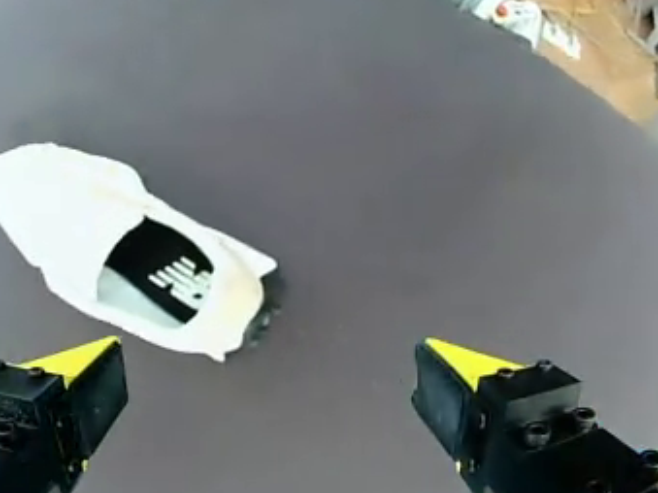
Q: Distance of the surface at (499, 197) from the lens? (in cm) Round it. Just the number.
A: 36
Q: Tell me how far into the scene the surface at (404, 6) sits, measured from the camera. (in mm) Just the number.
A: 375
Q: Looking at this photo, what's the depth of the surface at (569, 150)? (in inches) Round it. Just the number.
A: 15
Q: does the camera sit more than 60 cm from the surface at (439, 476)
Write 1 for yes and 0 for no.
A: 0
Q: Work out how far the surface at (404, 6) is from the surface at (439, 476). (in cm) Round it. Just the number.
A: 46
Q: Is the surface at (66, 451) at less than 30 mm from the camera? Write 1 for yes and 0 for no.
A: 0
